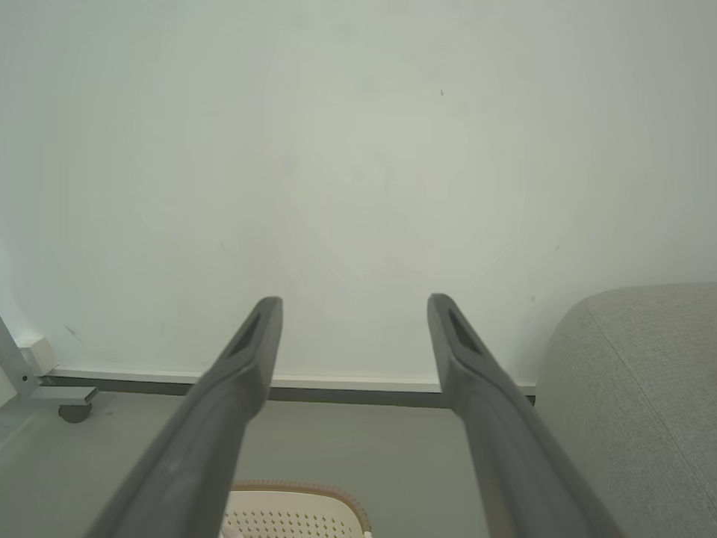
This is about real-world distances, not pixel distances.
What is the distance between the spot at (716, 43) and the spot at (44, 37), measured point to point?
approx 955 millimetres
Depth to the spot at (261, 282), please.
About 688 millimetres from the camera.
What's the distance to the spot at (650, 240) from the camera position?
It's about 525 millimetres away.
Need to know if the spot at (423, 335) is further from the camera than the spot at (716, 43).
Yes
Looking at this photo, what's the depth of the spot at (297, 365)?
The depth is 747 millimetres.
